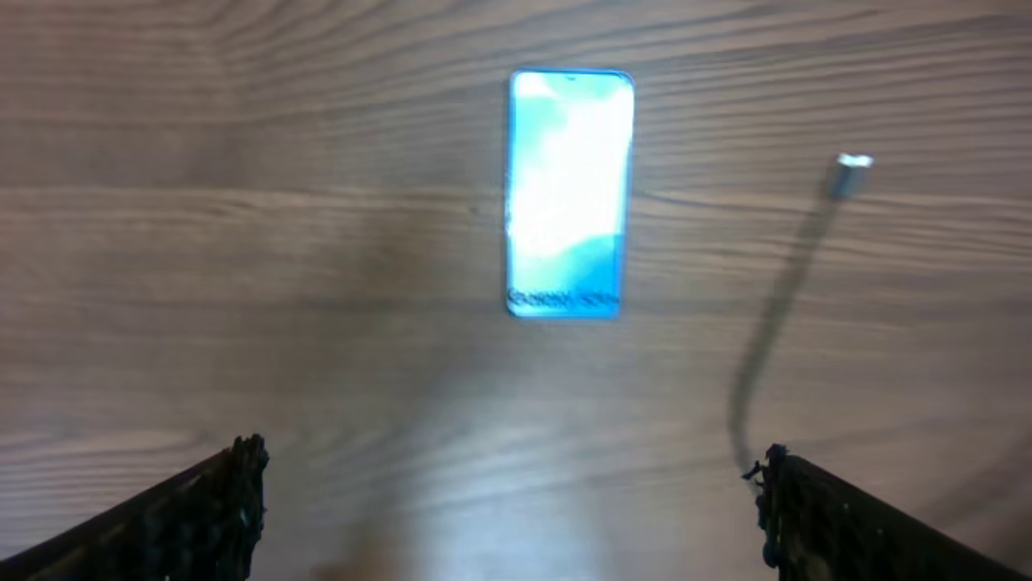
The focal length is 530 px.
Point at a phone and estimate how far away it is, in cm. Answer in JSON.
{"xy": [571, 105], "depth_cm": 32.6}
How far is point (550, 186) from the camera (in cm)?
33.6
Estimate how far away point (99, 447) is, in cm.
35.1
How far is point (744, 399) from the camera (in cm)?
37.2
